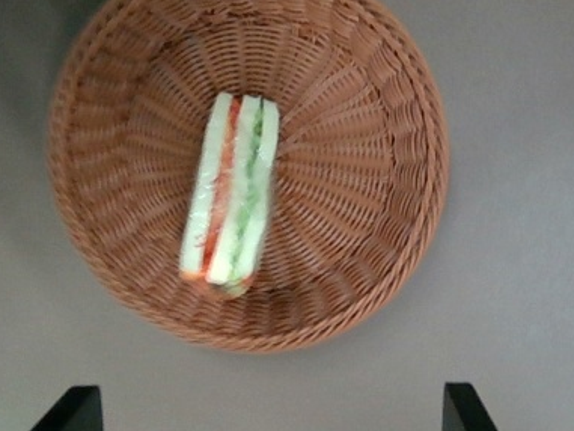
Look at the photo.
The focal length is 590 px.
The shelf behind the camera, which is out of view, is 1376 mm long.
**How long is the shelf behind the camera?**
1376 mm

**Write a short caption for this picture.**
A sandwich in a round woven basket

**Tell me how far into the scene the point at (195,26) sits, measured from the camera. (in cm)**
I'd estimate 45.8 cm.

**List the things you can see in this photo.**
Sandwich, wicker basket, grey surface, two black gripper fingertips

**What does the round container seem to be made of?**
Woven wicker or a similar material

